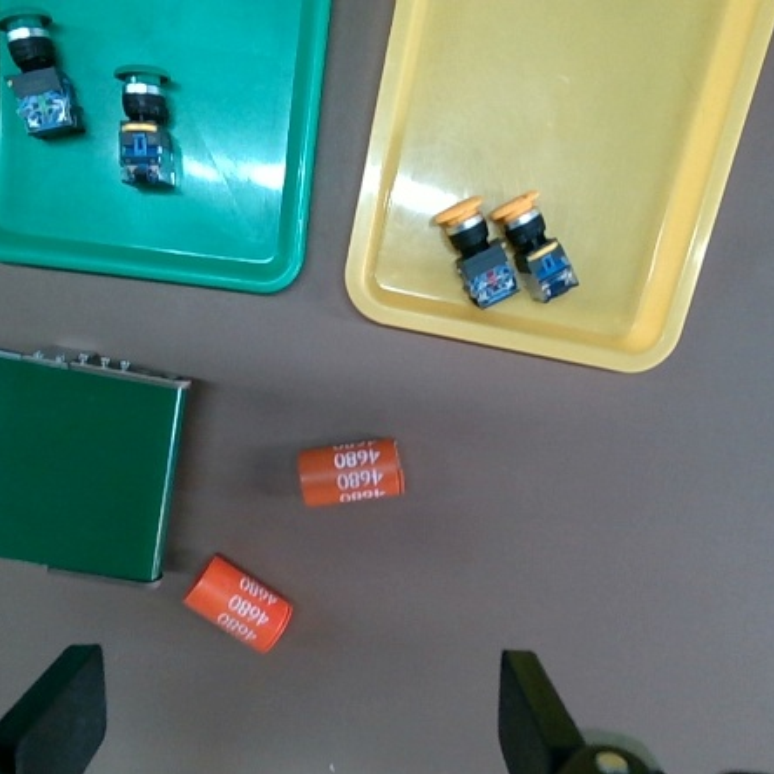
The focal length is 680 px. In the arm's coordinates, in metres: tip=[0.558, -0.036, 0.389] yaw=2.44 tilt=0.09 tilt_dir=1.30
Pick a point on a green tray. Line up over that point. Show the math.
Green tray: pixel (229, 192)
Going straight down, the gripper lands at: (317, 401)
Error right in the image: about -0.064 m
Error up in the image: about 0.162 m
Image right, in the arm's axes = (cos(yaw), sin(yaw)) = (cos(2.44), sin(2.44)) = (-0.764, 0.645)
Image up, in the arm's axes = (-sin(yaw), cos(yaw)) = (-0.645, -0.764)
Move = error right * image right + error up * image up = -0.064 * (-0.764, 0.645) + 0.162 * (-0.645, -0.764) = (-0.056, -0.165) m
New position = tip + move = (0.558, -0.036) + (-0.056, -0.165) = (0.502, -0.201) m
Distance to move = sqrt((-0.056)^2 + (-0.165)^2) = 0.174 m
Lined up already (within 0.02 m)? 0.174 >= 0.02, so no
